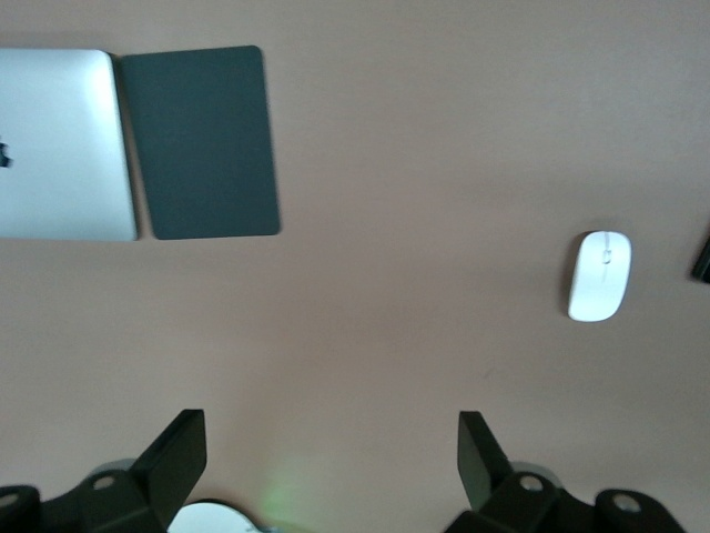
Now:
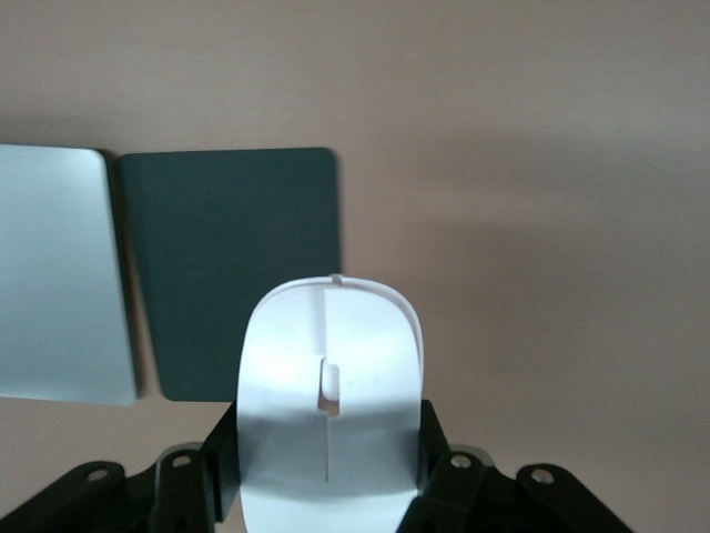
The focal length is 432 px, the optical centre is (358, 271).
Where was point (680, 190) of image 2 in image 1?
[487, 66]
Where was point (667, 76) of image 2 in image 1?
out of view
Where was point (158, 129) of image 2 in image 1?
[145, 37]
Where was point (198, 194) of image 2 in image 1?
[173, 82]
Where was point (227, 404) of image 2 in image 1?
[199, 241]
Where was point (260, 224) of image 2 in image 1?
[215, 102]
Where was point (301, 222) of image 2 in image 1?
[242, 99]
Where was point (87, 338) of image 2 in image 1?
[100, 190]
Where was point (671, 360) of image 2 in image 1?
[501, 191]
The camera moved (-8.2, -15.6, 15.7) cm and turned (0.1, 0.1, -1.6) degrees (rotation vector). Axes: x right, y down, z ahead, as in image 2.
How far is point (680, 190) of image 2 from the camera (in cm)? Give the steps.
Match in image 1: (487, 66)
Lens distortion: small
With the camera's turn undone = (487, 66) rotated by (-0.1, -0.1, 1.6) degrees = (492, 71)
Disparity in x = 492 - 680 = -188 px
Pixels from centre = 492 - 358 = 134 px
Depth = (focal length * move right - pixels from centre * move ahead) / disparity = (432 * (-8.2) - 134 * 15.7) / (-188) = (-3542.4 - 2103.8) / (-188) = -5646.2 / (-188) = 30.0 cm
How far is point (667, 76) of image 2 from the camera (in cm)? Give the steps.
Match in image 1: out of view, so can't triangulate
Estimated depth ~ 27.5 cm
